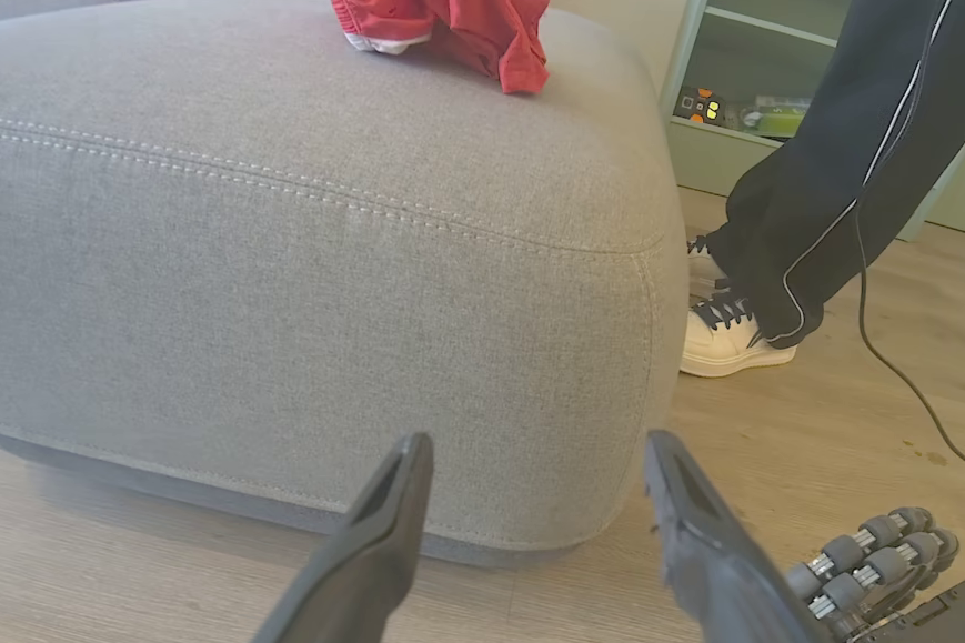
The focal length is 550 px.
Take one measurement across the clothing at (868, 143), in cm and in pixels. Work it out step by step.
True size ≈ 17.5 cm
Edge pixels: (810, 107), (933, 184)
Size in the image = √((933 − 810)² + (184 − 107)²) = 145 px
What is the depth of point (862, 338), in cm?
105.0
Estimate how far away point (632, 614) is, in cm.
50.2
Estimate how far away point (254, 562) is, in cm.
46.5
